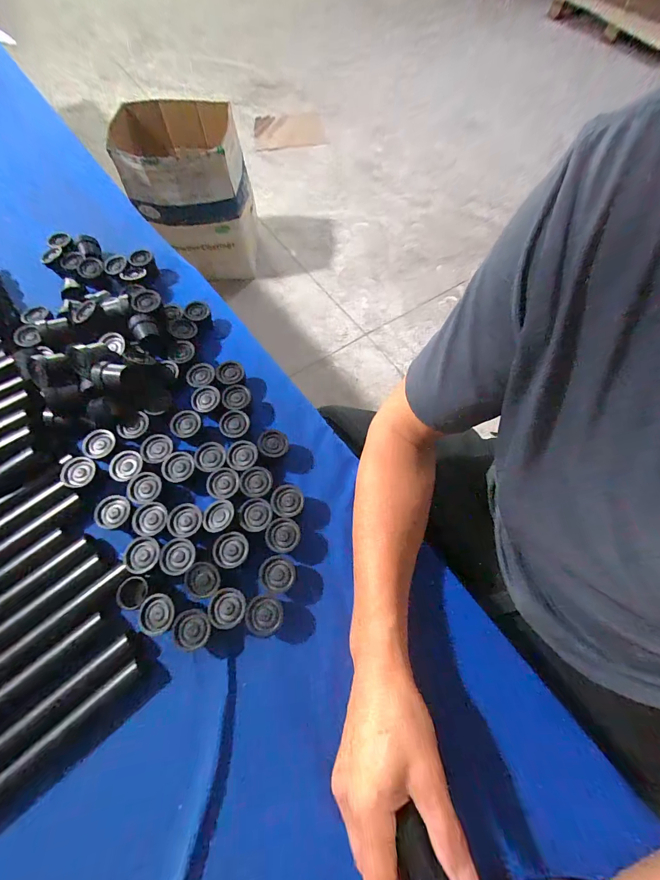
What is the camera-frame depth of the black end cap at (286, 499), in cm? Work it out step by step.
Edges: (287, 484), (287, 518)
Real size parallel to the image plane ≈ 3.8 cm
Size in the image = 518 − 484 = 34 px
Focal length ≈ 340 px
Distance = focal length × real size ÷ size in the image = 340 × 3.8 ÷ 34 = 38.0 cm
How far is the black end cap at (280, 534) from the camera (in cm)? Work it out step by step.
Edges: (264, 535), (300, 535)
Real size parallel to the image plane ≈ 3.9 cm
Size in the image = 300 − 264 = 36 px
Distance = focal length × real size ÷ size in the image = 340 × 3.9 ÷ 36 = 36.8 cm
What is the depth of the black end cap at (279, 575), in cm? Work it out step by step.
Edges: (277, 555), (277, 594)
Real size parallel to the image plane ≈ 3.9 cm
Size in the image = 594 − 555 = 39 px
Distance = focal length × real size ÷ size in the image = 340 × 3.9 ÷ 39 = 34.0 cm
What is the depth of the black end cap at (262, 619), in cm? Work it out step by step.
Edges: (264, 595), (264, 637)
Real size parallel to the image plane ≈ 4.1 cm
Size in the image = 637 − 595 = 42 px
Distance = focal length × real size ÷ size in the image = 340 × 4.1 ÷ 42 = 33.2 cm
